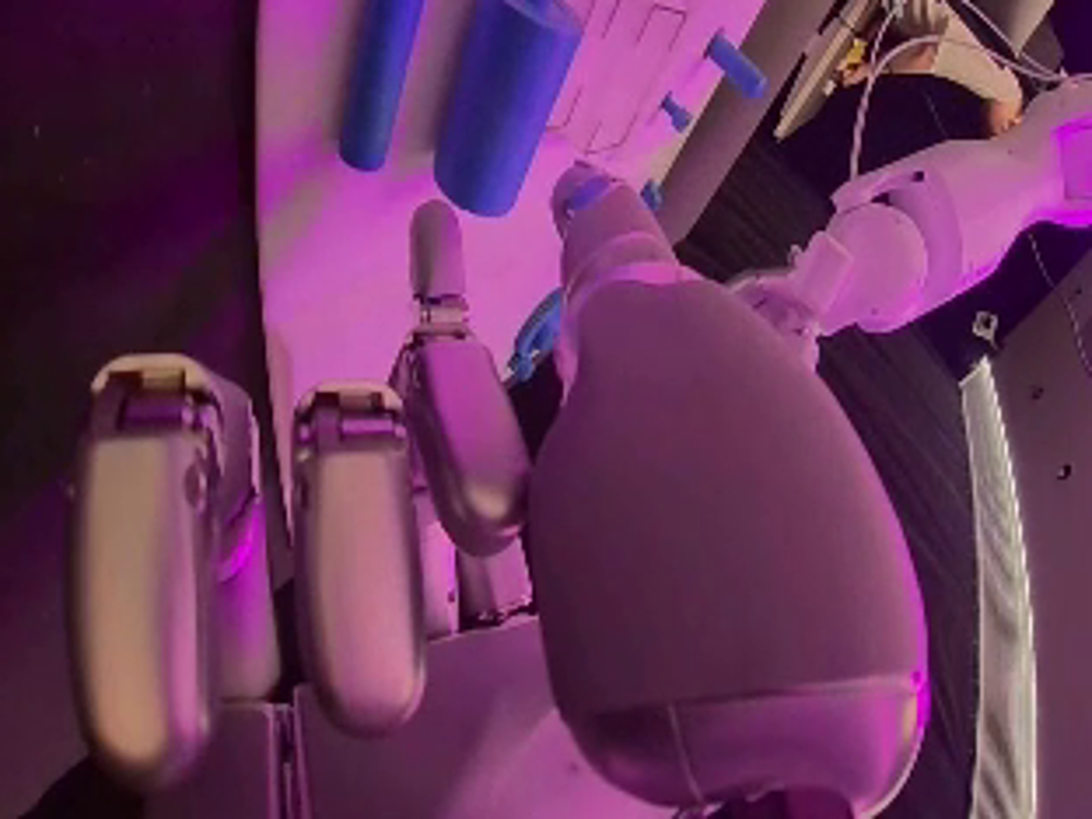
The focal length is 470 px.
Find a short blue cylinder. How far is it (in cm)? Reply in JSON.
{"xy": [519, 43], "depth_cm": 11.9}
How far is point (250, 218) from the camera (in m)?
0.12
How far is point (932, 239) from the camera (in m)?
0.32
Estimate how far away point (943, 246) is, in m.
0.32
